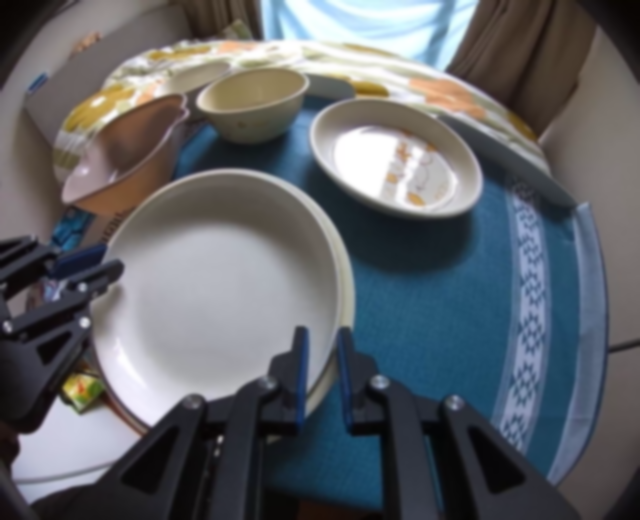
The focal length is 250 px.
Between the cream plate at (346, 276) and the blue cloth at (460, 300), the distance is 0.10 meters.
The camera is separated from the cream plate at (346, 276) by 0.13 meters.
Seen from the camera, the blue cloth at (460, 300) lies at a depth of 0.17 meters.
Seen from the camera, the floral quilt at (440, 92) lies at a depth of 0.58 meters.
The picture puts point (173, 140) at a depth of 0.16 meters.
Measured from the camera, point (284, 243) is 0.15 meters away.
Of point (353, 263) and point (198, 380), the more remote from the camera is point (353, 263).
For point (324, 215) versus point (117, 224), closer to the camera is point (324, 215).
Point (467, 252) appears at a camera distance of 0.18 meters.
